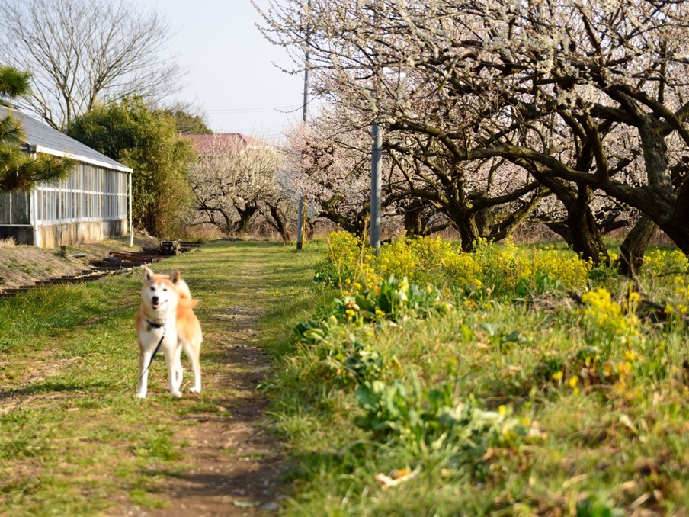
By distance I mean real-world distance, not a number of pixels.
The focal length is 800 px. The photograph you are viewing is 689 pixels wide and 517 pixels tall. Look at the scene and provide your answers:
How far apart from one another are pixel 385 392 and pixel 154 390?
286 centimetres

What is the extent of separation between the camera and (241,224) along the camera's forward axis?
151 ft

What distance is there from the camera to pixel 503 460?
3844 mm

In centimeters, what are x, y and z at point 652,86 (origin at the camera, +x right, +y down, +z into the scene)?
(590, -330, 1529)

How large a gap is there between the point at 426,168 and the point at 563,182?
9.60m

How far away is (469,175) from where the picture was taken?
20015 mm

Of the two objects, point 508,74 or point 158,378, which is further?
point 508,74

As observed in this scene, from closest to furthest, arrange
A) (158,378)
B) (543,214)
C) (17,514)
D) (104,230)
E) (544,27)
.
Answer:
(17,514) → (158,378) → (544,27) → (543,214) → (104,230)

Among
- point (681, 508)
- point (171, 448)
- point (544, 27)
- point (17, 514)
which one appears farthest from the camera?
point (544, 27)

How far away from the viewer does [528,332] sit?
6.26m

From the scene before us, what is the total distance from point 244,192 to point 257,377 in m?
38.9

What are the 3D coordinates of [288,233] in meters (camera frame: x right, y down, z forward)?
(-2.94, -1.30, 42.18)

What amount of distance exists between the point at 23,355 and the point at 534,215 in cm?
1591

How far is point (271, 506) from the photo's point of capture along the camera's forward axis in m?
4.22

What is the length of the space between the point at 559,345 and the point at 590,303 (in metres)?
0.87

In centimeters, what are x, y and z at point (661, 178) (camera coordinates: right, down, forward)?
(353, -90, 887)

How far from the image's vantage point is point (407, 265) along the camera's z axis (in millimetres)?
11167

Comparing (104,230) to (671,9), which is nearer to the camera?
(671,9)

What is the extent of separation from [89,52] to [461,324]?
3898 centimetres

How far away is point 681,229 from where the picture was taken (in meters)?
8.51

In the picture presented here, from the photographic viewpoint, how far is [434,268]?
1187cm

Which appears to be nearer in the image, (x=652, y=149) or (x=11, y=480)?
(x=11, y=480)

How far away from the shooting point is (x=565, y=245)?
27.4 meters
